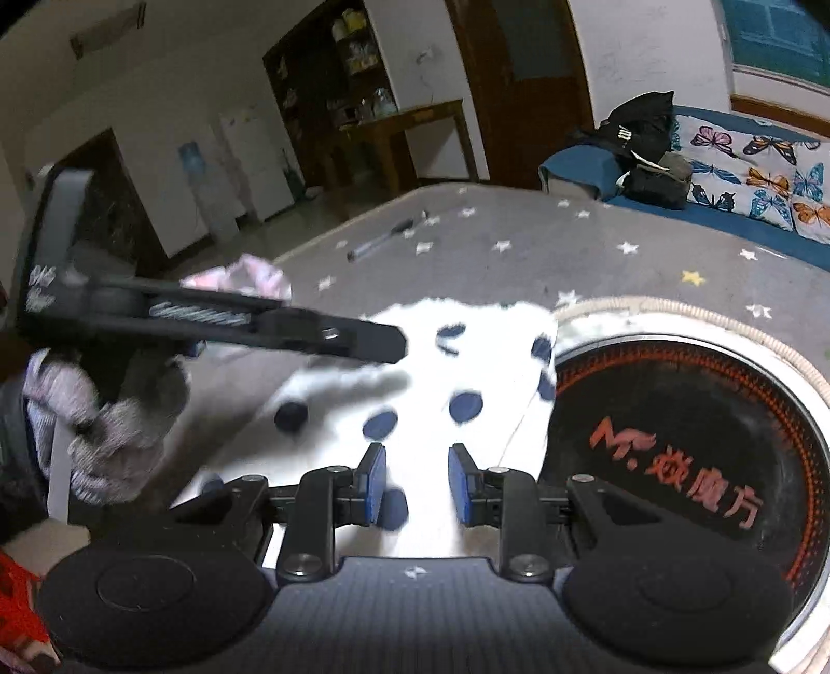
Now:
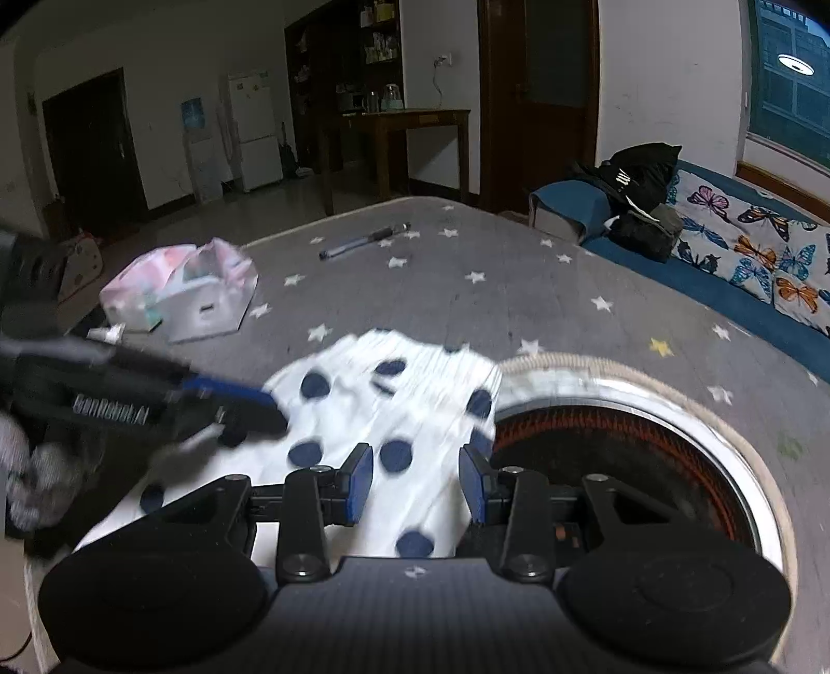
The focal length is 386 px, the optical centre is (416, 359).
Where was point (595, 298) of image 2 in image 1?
[621, 244]
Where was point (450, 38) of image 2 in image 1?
[425, 33]
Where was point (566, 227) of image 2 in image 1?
[580, 192]
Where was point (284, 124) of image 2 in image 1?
[283, 150]
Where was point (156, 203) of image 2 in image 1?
[174, 251]
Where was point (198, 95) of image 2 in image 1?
[193, 138]
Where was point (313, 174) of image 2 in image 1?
[323, 193]
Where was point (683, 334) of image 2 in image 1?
[712, 262]
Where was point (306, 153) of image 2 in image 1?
[312, 174]
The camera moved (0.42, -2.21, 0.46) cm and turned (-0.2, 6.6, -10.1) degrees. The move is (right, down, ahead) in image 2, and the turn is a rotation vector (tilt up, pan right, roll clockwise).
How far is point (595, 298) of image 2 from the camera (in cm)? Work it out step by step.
Same point in image 1: (621, 244)
Lens distortion: too large to triangulate
Depth ≈ 37.6 cm
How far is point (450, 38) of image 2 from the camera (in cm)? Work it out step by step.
Same point in image 1: (425, 33)
Lens distortion: too large to triangulate
Depth ≈ 195.5 cm
